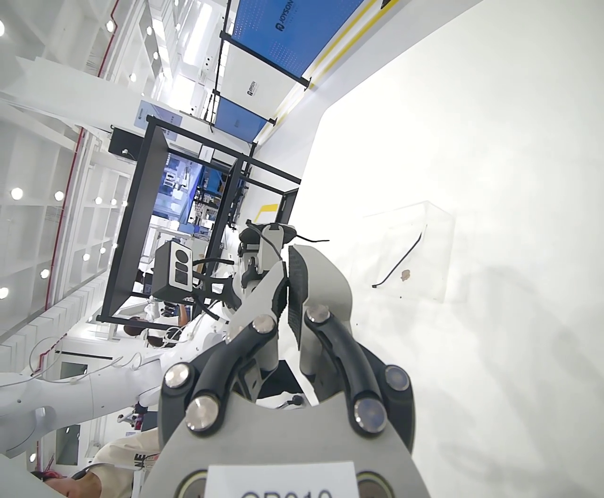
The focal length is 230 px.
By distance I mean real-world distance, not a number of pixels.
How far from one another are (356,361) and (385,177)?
324 mm

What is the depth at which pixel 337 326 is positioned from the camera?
0.259 feet

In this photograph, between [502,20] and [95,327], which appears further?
[95,327]

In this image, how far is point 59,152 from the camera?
2.78 m

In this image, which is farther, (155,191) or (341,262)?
(155,191)

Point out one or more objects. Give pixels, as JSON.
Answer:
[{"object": "spare tie", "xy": [400, 260]}, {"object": "clear tray", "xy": [445, 265]}]

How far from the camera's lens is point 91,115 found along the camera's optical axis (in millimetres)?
2004

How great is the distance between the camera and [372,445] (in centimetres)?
4.9

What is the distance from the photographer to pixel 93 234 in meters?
3.58

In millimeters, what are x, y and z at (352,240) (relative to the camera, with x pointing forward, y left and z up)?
(370, -93, -4)

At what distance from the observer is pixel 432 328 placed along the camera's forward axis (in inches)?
8.68

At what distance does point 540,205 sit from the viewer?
0.544ft

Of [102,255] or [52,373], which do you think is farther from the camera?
[102,255]

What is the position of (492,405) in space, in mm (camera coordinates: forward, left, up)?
(159, -154, -130)

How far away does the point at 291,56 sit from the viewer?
216.7 centimetres

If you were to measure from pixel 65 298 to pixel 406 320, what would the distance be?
15.708 feet

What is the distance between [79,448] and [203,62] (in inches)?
236.24

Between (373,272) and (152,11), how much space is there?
15.056 ft
